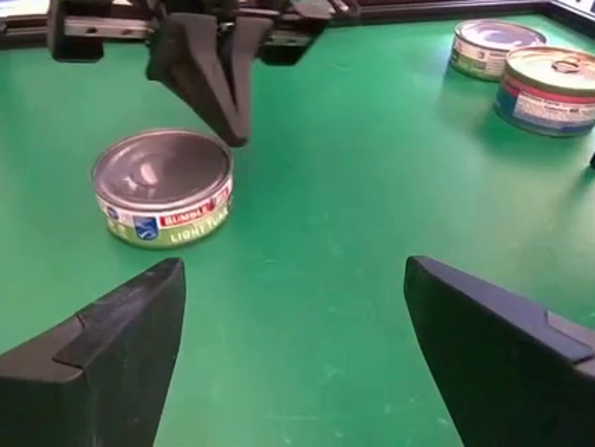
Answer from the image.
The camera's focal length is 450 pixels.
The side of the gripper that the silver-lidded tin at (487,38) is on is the right.
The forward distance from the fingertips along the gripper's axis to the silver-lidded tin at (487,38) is 0.378 metres.
